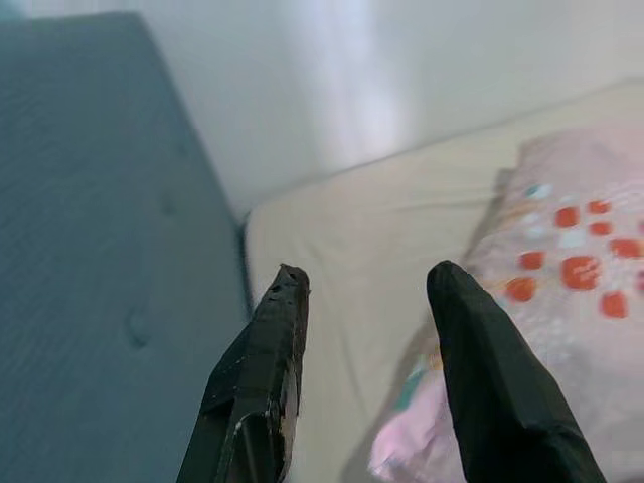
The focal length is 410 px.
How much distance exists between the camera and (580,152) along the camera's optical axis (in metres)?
0.563

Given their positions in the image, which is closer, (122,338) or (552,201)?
(122,338)

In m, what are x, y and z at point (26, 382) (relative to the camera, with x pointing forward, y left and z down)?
(0.188, 0.138, 0.066)

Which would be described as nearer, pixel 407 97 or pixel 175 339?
pixel 175 339

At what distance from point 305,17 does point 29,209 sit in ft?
2.485

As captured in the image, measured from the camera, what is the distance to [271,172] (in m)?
0.966

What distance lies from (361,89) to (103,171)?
70.0 cm

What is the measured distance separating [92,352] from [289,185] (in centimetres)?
77.7

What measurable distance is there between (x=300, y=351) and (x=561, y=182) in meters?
0.540

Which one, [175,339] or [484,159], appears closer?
[175,339]

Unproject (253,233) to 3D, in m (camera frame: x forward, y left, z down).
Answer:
(0.876, 0.157, -0.012)

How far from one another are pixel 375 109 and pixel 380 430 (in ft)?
2.444

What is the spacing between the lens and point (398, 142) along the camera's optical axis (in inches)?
39.74

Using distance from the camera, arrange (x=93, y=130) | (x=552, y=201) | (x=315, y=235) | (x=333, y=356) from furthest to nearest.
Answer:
(x=315, y=235)
(x=333, y=356)
(x=552, y=201)
(x=93, y=130)

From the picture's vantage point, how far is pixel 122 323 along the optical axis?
0.944ft

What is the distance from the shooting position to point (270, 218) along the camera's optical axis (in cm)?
90.6

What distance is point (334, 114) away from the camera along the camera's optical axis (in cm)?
93.8

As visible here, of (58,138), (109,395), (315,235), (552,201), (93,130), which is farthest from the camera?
(315,235)

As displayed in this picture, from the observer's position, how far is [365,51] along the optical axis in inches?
35.08

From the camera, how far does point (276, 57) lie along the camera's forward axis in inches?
33.79

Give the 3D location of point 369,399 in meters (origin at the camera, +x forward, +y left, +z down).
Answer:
(0.527, -0.055, 0.206)

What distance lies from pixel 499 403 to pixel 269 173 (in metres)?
0.932

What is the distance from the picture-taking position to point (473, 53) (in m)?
0.941
